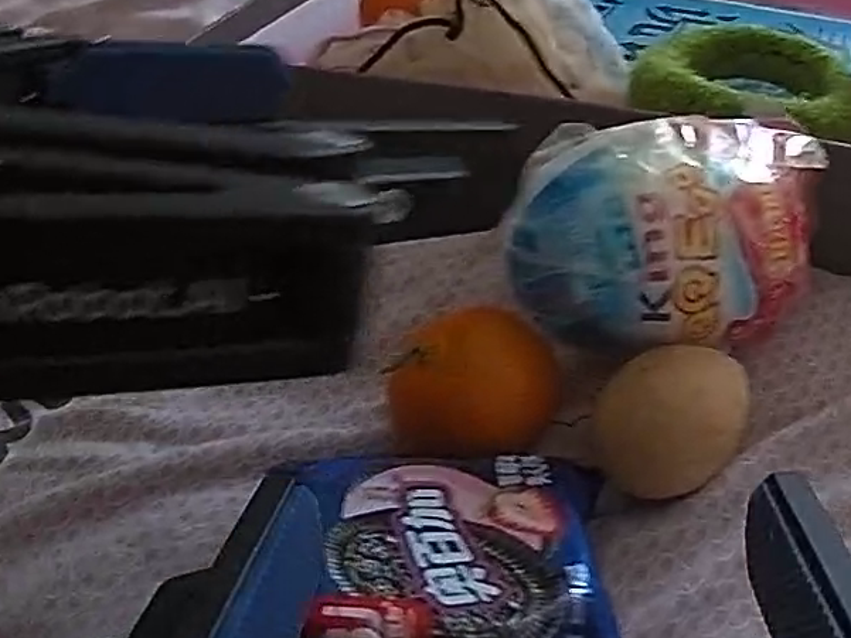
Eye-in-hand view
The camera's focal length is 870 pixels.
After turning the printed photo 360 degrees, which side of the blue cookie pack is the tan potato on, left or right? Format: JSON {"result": "right"}
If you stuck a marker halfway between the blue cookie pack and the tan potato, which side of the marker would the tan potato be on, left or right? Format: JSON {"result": "right"}
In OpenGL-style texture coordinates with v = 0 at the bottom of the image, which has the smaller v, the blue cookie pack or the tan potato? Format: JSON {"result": "the blue cookie pack"}
